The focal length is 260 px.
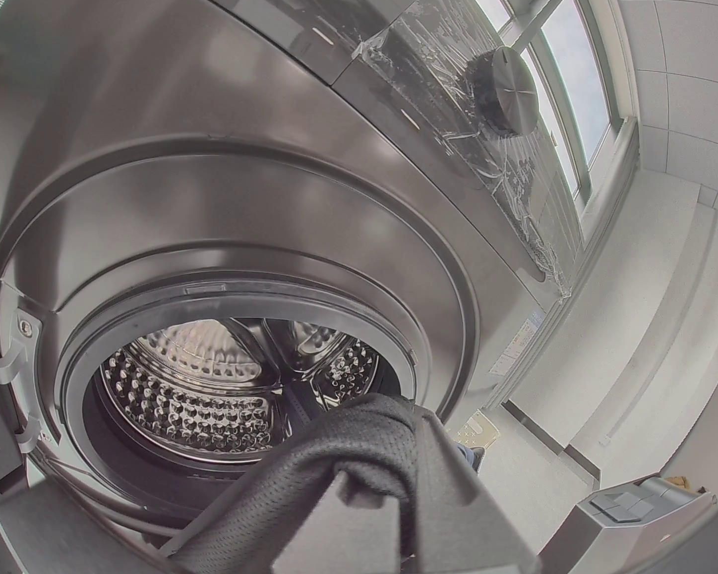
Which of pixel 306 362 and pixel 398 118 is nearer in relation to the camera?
pixel 398 118

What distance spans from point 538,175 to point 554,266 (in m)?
0.116

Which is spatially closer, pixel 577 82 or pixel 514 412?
pixel 577 82

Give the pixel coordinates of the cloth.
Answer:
(362, 468)

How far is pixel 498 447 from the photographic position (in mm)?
1351

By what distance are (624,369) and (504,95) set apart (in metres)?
2.530

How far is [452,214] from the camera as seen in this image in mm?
158

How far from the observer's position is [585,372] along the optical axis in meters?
1.538

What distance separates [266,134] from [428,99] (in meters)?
0.084

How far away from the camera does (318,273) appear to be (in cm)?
15.4

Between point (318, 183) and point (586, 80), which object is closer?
point (318, 183)

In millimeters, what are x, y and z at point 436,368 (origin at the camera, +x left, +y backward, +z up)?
(-78, -251, -85)

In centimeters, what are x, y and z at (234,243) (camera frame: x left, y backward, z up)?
(6.5, -12.7, 2.2)

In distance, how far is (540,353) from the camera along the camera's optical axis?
1.854 m

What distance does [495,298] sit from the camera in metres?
0.223

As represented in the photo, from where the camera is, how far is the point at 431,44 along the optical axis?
3.74 inches

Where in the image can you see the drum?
(212, 390)

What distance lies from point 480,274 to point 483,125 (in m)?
0.117

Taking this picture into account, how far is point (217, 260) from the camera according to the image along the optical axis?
12.7cm
